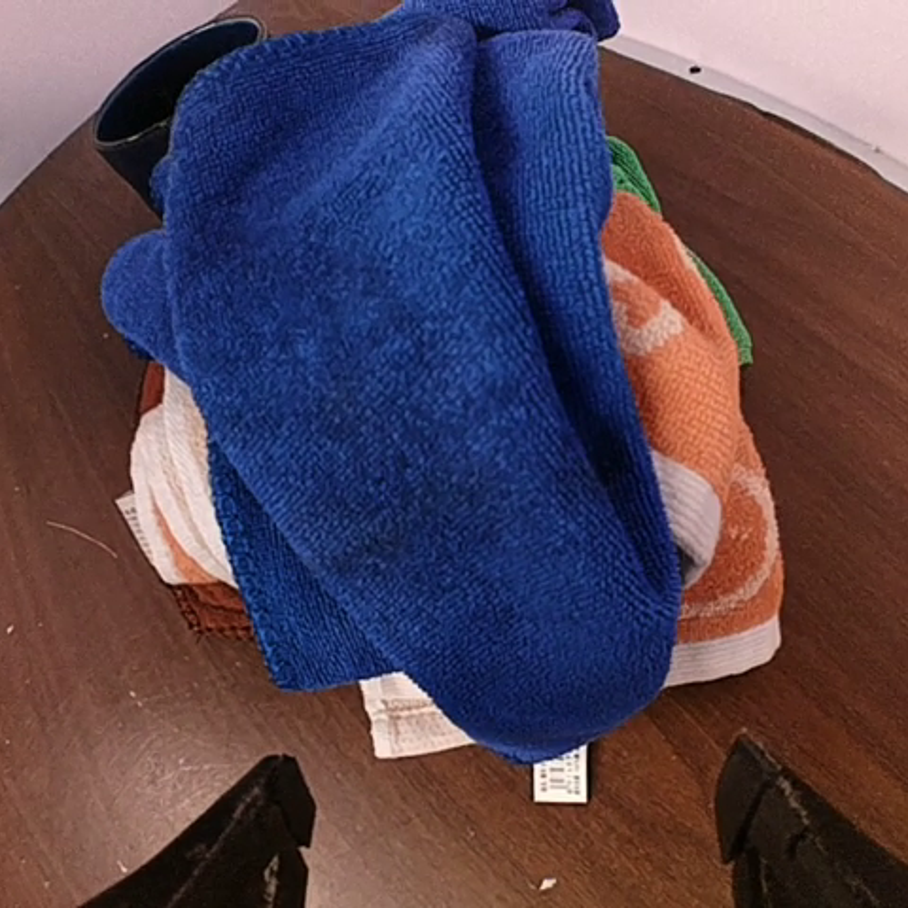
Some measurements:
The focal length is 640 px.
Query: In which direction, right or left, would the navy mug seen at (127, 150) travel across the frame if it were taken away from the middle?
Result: Left.
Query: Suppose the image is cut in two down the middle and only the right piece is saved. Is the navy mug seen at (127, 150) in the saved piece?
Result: No.
